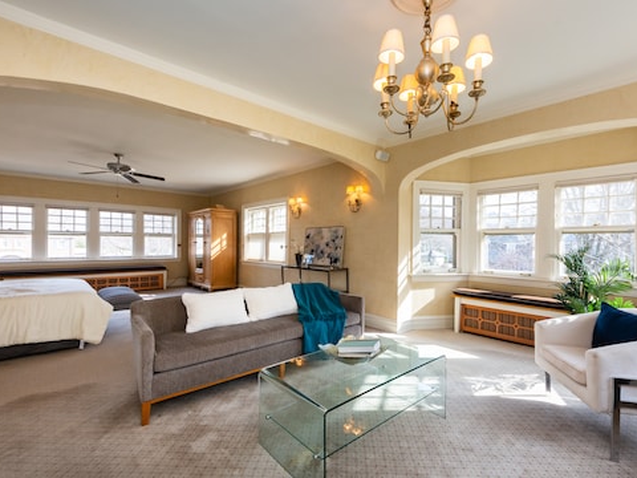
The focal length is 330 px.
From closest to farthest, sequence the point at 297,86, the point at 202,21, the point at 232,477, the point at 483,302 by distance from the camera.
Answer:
the point at 232,477, the point at 202,21, the point at 297,86, the point at 483,302

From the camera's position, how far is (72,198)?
7422 mm

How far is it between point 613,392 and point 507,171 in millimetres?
3229

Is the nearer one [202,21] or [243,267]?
[202,21]

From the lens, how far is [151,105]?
269cm

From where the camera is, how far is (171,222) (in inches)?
345

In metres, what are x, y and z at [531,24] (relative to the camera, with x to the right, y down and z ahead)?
(1.39, -1.39, 2.05)

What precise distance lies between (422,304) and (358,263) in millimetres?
1110

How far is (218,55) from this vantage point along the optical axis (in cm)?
253

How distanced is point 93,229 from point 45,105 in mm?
4906

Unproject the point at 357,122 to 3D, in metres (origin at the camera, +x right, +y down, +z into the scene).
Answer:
(0.48, -1.38, 3.86)

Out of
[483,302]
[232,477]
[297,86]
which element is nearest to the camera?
[232,477]

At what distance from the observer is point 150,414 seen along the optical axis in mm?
2408

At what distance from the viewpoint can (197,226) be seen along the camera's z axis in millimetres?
8304

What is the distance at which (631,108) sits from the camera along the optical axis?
259 centimetres

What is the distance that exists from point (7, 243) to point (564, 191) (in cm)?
984

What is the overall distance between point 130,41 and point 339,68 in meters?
1.53

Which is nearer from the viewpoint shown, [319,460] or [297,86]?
[319,460]

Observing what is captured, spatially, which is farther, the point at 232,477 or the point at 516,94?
the point at 516,94

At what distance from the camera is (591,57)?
2.39 m

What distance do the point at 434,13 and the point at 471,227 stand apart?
337 cm

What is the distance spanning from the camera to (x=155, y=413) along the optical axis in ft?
8.01

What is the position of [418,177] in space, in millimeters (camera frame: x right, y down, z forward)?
(1452, -883, 4603)
